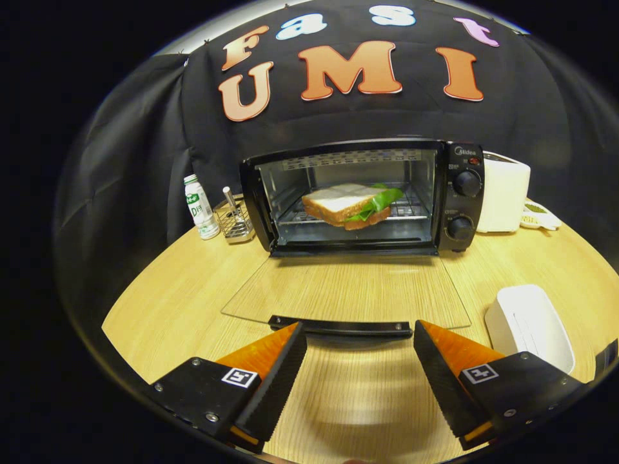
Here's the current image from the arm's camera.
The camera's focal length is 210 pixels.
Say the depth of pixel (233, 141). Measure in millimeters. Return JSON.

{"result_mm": 767}

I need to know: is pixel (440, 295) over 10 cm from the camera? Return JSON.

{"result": true}

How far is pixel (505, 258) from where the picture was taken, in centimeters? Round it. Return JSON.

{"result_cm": 22}

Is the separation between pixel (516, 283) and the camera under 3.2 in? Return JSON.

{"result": false}

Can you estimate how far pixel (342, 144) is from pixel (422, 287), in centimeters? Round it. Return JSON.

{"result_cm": 23}

